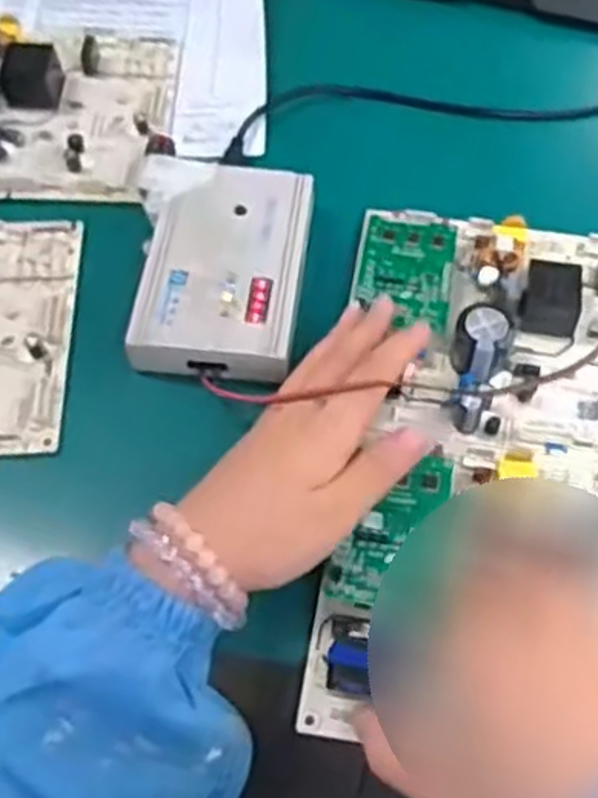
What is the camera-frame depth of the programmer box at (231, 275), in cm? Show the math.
Opposite edges: (232, 165), (200, 377)
Real size across the line of sight: about 11.4 cm
Size in pixels = sqrt((232 - 200)^2 + (377 - 165)^2) = 214 px
Focal length: about 920 px
Distance from the camera = focal length * real size / size in pixels = 920 * 11.4 / 214 = 49.0 cm
